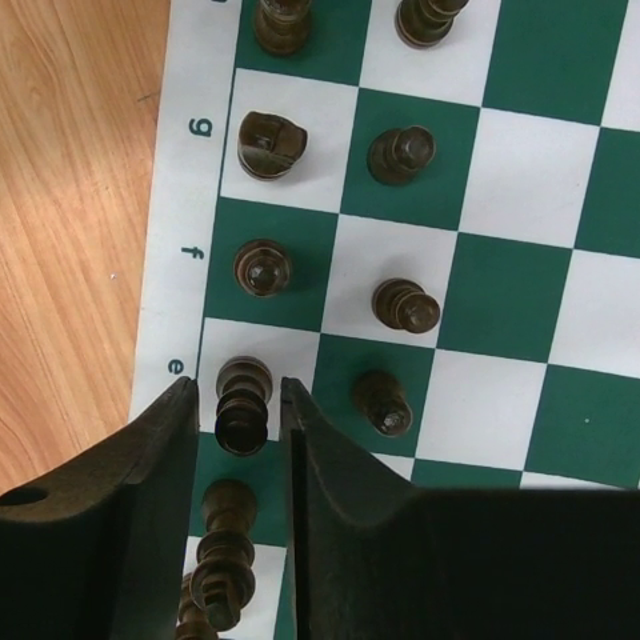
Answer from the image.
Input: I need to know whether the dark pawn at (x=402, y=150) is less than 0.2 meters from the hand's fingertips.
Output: yes
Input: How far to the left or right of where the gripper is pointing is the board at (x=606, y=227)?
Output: Around 0.112 meters to the right.
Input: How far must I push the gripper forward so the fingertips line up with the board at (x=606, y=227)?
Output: Something like 0.053 meters.
